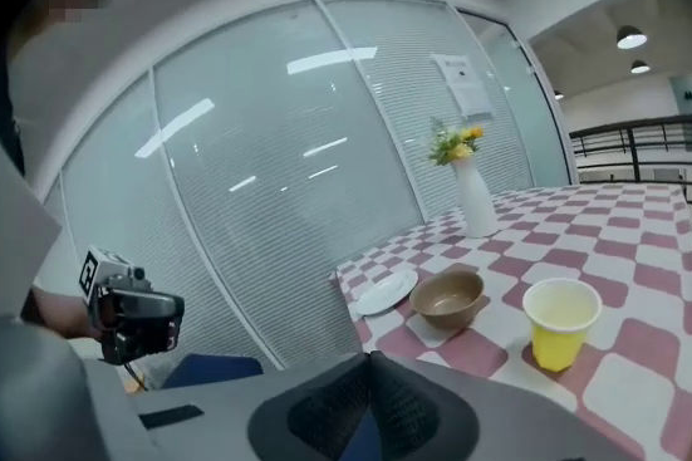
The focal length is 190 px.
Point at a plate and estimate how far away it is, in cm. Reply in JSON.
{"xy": [387, 289], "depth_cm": 47.9}
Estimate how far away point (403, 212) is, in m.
1.012
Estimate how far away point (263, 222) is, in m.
0.847
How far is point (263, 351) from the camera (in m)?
0.930
